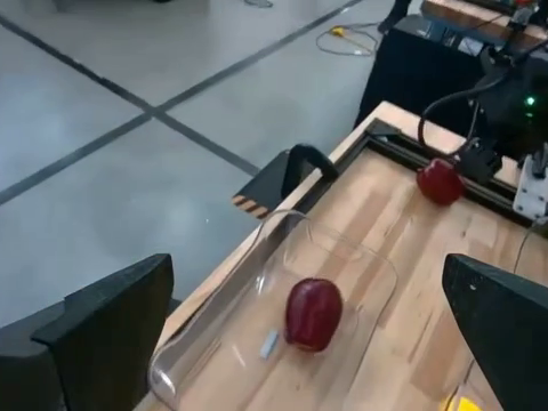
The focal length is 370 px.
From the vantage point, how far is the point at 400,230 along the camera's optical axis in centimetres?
59.7

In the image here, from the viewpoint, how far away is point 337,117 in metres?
2.303

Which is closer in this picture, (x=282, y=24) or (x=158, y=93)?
(x=158, y=93)

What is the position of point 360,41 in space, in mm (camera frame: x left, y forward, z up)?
(-713, 3045, 1354)

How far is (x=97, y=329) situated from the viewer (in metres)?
0.071

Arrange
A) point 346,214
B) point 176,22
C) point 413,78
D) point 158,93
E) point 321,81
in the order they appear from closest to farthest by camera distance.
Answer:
point 346,214 → point 413,78 → point 158,93 → point 321,81 → point 176,22

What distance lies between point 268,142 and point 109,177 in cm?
84.3

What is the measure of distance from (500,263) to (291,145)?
1.580 m

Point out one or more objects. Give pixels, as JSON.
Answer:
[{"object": "clear rounded plastic bin", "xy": [351, 257]}]

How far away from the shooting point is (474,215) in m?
0.641

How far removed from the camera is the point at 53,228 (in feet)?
5.032

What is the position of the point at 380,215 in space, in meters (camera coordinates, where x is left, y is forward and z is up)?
(-0.178, 0.615, -0.016)

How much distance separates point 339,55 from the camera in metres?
2.840

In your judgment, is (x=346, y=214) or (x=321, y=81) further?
(x=321, y=81)

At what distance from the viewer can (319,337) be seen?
0.411 meters

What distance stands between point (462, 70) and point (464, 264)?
1556mm

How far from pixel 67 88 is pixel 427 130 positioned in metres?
2.132

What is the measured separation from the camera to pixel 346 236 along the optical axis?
0.574m
